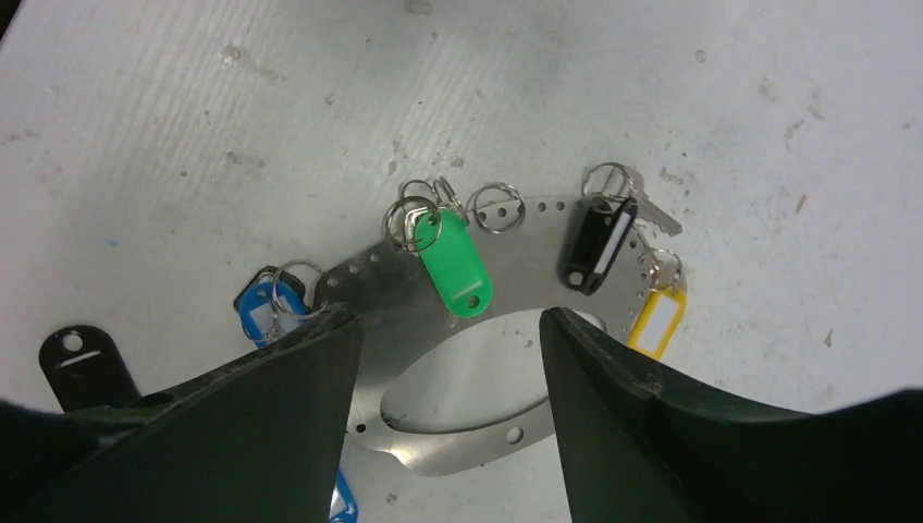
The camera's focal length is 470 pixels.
Would a block dropped immediately to the image-left of the green tag at (459,277) crowd the space between the green tag at (459,277) and the black-tagged key at (606,223)?
a) no
b) yes
a) no

To tap the yellow tag at (664,307) on the edge farthest from the gripper, which edge should the gripper aim for, right or left as seen by the camera?
a) left
b) right
b) right

If a hand at the photo's centre reaches for the black-tagged key at (606,223), does it go right or left?
a) right
b) left
a) right

From the camera's view, which side of the green tag at (459,277) should I push, left or right, to slide it away from the yellow tag at (664,307)?
a) right
b) left
a) right

